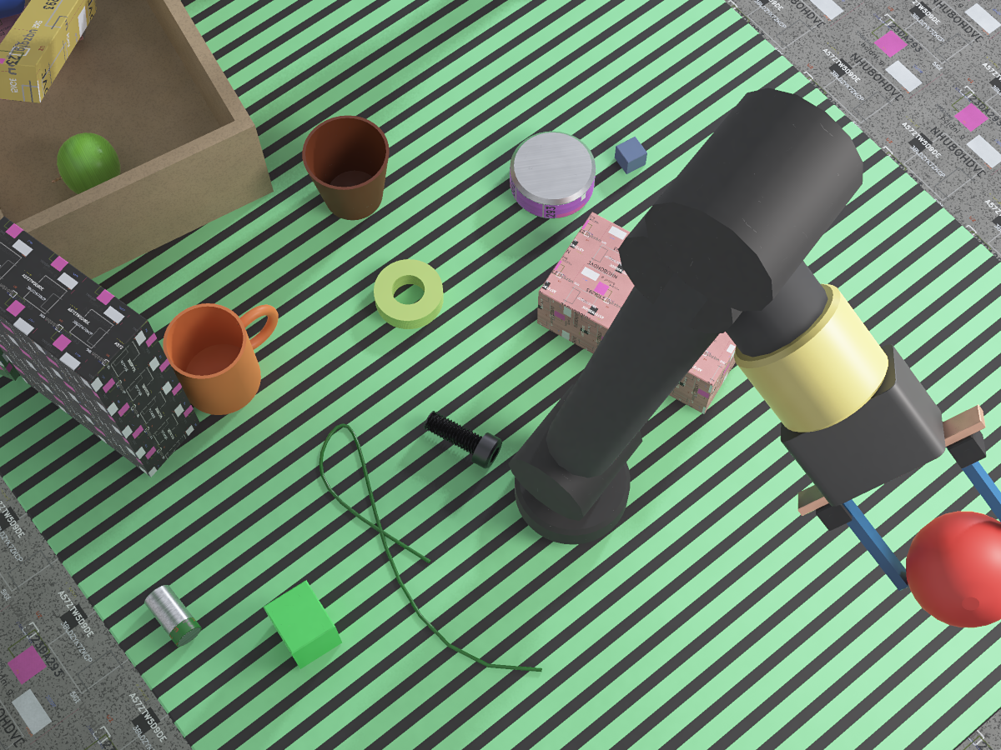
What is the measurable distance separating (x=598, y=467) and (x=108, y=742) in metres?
1.232

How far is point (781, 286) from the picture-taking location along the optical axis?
764 mm

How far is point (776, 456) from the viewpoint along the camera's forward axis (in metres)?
1.390

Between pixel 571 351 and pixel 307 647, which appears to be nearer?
pixel 307 647

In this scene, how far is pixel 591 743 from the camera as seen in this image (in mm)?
1285

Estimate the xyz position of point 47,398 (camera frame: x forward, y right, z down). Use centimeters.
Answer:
(141.8, -43.0, 2.3)

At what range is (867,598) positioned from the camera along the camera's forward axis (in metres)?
1.334

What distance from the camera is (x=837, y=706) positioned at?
1.296 m

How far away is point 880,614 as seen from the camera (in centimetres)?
132.9

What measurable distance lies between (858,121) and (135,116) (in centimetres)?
144.3

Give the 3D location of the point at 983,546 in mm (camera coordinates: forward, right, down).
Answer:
(924, 298, 106)

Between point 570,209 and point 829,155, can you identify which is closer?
point 829,155

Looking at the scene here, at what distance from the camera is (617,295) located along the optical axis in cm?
138.1

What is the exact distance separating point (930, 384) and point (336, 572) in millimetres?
584

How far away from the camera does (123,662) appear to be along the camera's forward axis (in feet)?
7.237

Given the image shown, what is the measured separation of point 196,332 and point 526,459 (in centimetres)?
35.9

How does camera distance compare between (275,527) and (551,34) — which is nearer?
(275,527)
